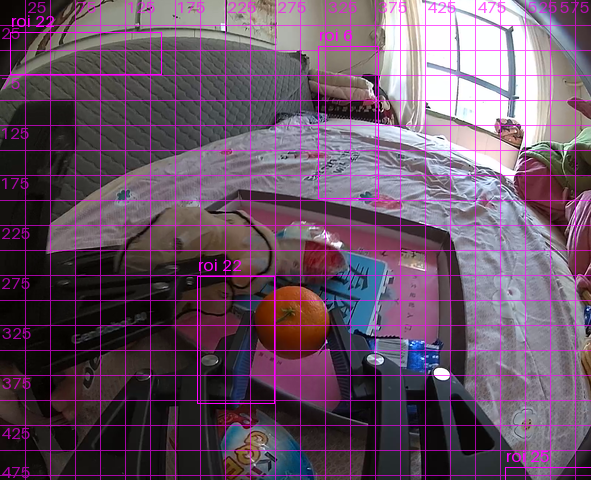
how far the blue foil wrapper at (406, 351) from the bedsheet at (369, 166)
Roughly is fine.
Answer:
about 47 centimeters
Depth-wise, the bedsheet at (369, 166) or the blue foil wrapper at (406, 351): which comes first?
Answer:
the blue foil wrapper
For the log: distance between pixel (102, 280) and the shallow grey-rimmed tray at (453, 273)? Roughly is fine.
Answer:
about 26 centimeters
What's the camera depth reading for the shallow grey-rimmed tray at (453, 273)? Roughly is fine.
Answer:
about 18 centimeters
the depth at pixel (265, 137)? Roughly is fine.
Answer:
about 72 centimeters
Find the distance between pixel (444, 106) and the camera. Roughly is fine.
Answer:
about 205 centimeters
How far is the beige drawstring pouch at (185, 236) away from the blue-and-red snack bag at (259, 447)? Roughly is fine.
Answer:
about 11 centimeters
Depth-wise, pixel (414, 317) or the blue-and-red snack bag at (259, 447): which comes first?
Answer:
the blue-and-red snack bag at (259, 447)
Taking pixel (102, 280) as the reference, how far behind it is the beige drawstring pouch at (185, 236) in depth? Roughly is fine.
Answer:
about 4 centimeters
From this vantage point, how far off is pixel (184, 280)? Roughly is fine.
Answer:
about 11 centimeters
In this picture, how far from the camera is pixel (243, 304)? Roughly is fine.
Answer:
about 19 centimeters
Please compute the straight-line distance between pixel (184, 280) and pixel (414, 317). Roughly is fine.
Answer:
about 18 centimeters
